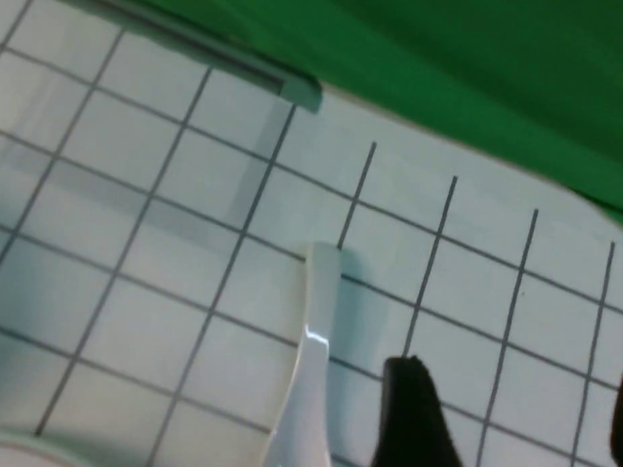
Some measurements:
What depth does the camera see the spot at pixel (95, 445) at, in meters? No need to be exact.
0.25 m.
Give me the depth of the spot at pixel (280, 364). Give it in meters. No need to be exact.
0.28 m.
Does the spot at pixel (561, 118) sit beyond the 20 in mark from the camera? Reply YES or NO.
NO.
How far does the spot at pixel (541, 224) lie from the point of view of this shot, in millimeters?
327 mm.
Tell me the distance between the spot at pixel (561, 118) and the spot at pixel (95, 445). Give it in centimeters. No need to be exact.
26 cm.
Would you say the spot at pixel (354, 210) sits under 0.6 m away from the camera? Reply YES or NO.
YES.
